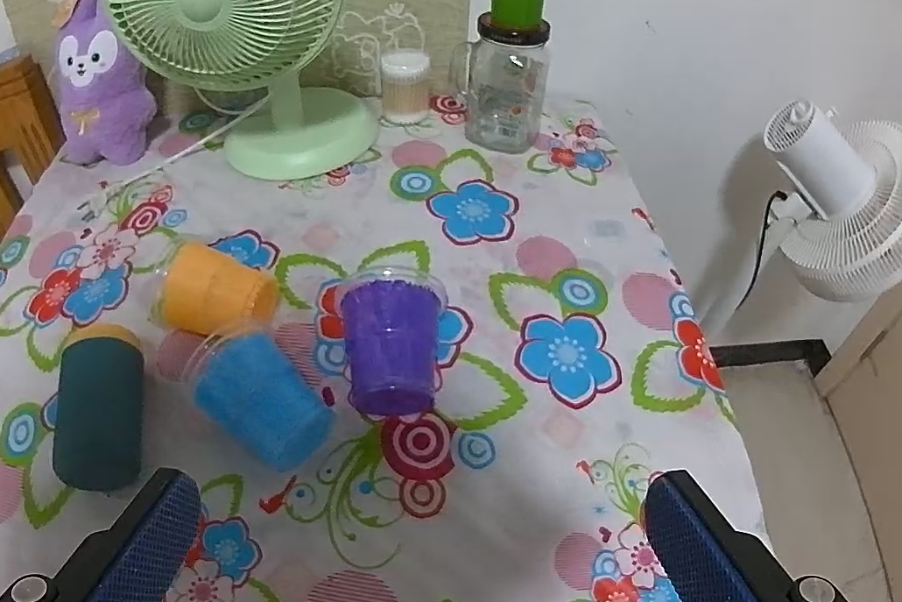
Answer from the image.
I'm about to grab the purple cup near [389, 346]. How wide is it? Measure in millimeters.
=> 60 millimeters
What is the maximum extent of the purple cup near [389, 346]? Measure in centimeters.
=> 9.0 centimeters
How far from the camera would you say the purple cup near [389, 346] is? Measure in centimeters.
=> 33.0 centimeters
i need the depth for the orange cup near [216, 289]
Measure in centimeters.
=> 36.1 centimeters
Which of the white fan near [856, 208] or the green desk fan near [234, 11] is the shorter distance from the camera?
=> The green desk fan
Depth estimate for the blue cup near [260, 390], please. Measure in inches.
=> 12.1 inches
